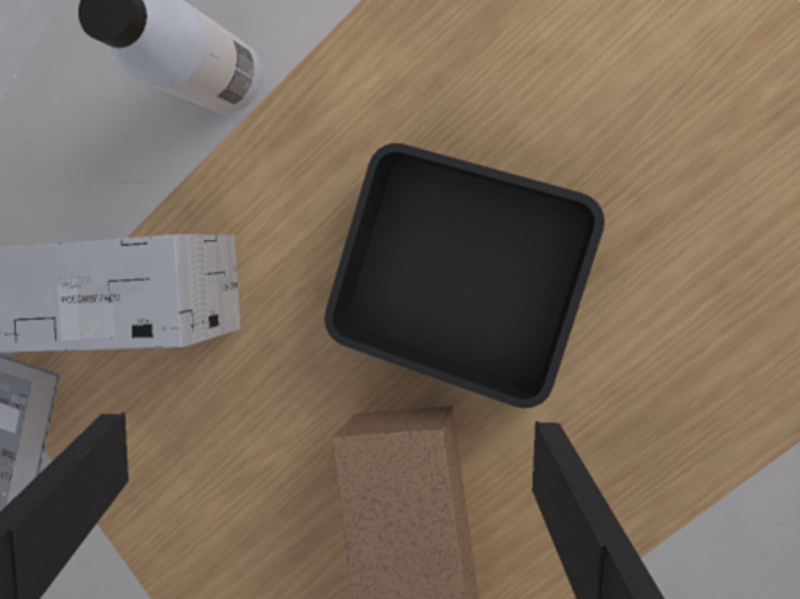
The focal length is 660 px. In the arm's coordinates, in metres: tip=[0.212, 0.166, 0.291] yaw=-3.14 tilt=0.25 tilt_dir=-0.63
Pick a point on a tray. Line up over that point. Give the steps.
Tray: pixel (463, 272)
Where the gripper would land: (469, 299)
Error right in the picture ≈ -0.004 m
Error up in the picture ≈ 0.017 m
Picture right, in the arm's axes = (cos(yaw), sin(yaw)) = (cos(-3.14), sin(-3.14)) = (-1.000, -0.002)
Picture up, in the arm's axes = (-sin(yaw), cos(yaw)) = (0.002, -1.000)
Move = error right · picture right + error up · picture up = -0.004 · (-1.000, -0.002) + 0.017 · (0.002, -1.000) = (0.004, -0.017) m
Goal = tip + move = (0.212, 0.166) + (0.004, -0.017) = (0.216, 0.149) m
Distance to move = √(0.004² + (-0.017)²) = 0.017 m
Lined up before moving (within 0.02 m)? 0.017 < 0.02, so yes
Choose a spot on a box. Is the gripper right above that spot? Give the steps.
Box: pixel (113, 292)
Where the gripper would land: (469, 299)
Error right in the picture ≈ -0.198 m
Error up in the picture ≈ 0.004 m
Picture right, in the arm's axes = (cos(yaw), sin(yaw)) = (cos(-3.14), sin(-3.14)) = (-1.000, -0.002)
Picture up, in the arm's axes = (-sin(yaw), cos(yaw)) = (0.002, -1.000)
Move = error right · picture right + error up · picture up = -0.198 · (-1.000, -0.002) + 0.004 · (0.002, -1.000) = (0.198, -0.004) m
Goal = tip + move = (0.212, 0.166) + (0.198, -0.004) = (0.410, 0.162) m
Distance to move = √(0.198² + (-0.004)²) = 0.198 m
Lined up (within 0.02 m)? 0.198 ≥ 0.02, so no
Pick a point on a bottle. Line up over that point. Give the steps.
Bottle: pixel (171, 45)
Where the gripper would land: (469, 299)
Error right in the picture ≈ -0.148 m
Error up in the picture ≈ 0.137 m
Picture right, in the arm's axes = (cos(yaw), sin(yaw)) = (cos(-3.14), sin(-3.14)) = (-1.000, -0.002)
Picture up, in the arm's axes = (-sin(yaw), cos(yaw)) = (0.002, -1.000)
Move = error right · picture right + error up · picture up = -0.148 · (-1.000, -0.002) + 0.137 · (0.002, -1.000) = (0.148, -0.137) m
Goal = tip + move = (0.212, 0.166) + (0.148, -0.137) = (0.360, 0.029) m
Distance to move = √(0.148² + (-0.137)²) = 0.202 m
Lined up before moving (within 0.02 m)? 0.202 ≥ 0.02, so no
